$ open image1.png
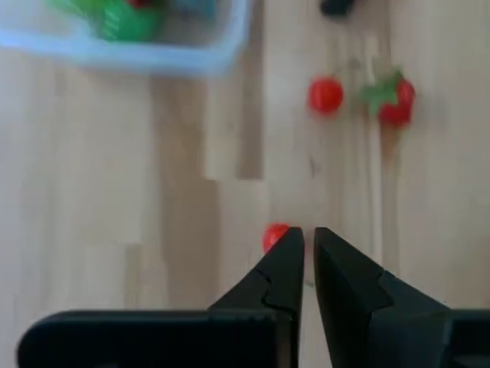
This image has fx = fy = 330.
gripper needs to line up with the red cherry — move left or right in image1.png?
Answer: Right
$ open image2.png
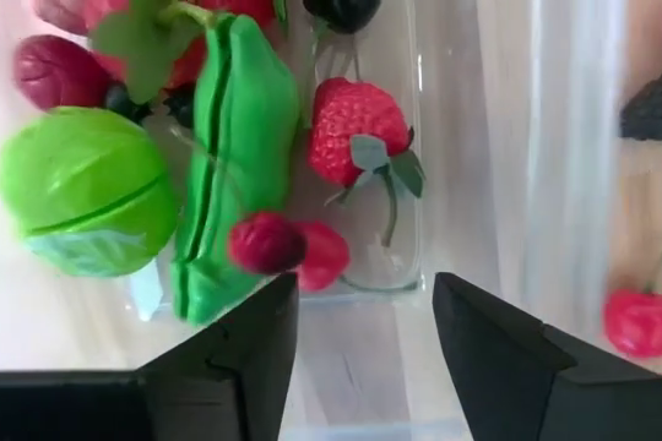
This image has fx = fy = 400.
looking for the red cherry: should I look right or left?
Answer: Right
